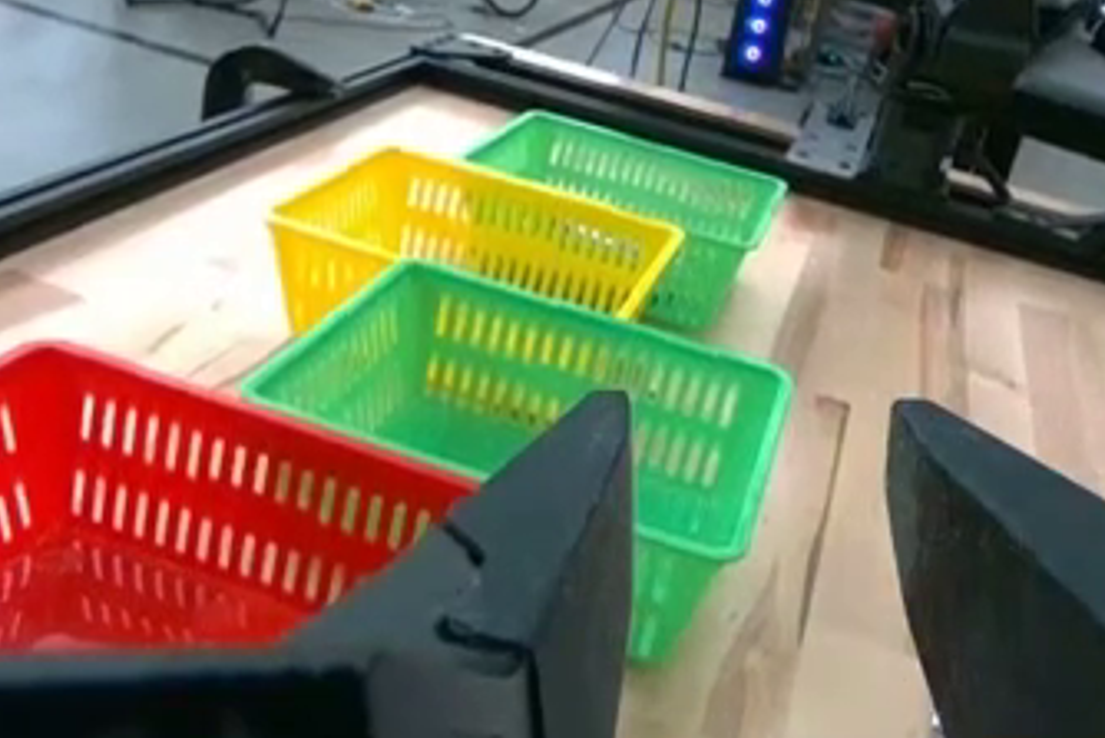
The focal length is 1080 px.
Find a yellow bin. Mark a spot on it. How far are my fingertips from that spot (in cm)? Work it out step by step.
Where the fingertips would meet: pixel (774, 445), depth: about 11.0 cm
Yellow bin: pixel (411, 206), depth: about 56.4 cm
Forward = object depth - fingertip depth = 56.4 - 11.0 = 45.4 cm
Right of the fingertips: about -14.8 cm
Down from the fingertips: about -4.6 cm
Total distance = sqrt(forward^2 + right^2 + down^2) = sqrt(45.4^2 + (-14.8)^2 + (-4.6)^2) = 48.0 cm
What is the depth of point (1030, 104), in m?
1.14
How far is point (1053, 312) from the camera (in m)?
0.76
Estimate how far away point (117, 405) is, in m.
0.35
